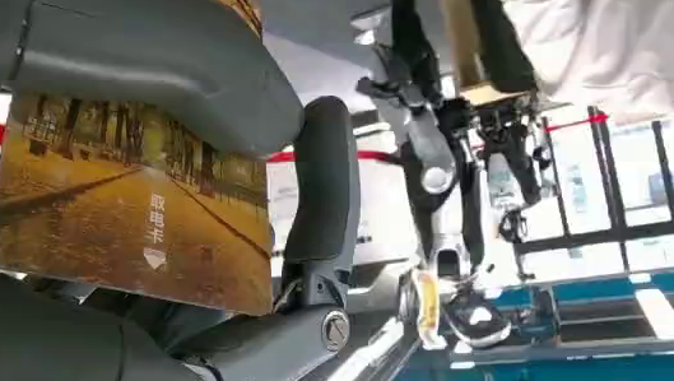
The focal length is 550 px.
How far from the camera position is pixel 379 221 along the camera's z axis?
789.7cm

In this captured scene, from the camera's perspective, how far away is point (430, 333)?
205.0cm

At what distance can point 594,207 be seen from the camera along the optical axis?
25.401 feet

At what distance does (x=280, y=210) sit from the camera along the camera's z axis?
8.365 metres

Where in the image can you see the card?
[131,209]

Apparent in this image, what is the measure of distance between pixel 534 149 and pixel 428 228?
2.770 meters

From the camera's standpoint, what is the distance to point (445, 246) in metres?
1.810

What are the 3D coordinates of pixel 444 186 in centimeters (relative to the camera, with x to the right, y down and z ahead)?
(33.5, -1.1, 178.2)

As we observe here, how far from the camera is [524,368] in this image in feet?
14.062

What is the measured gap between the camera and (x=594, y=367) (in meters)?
4.029

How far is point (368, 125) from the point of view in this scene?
7.827 meters

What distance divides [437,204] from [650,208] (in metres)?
6.818

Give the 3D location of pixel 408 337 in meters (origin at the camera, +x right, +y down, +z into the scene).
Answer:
(0.684, 1.429, 5.395)
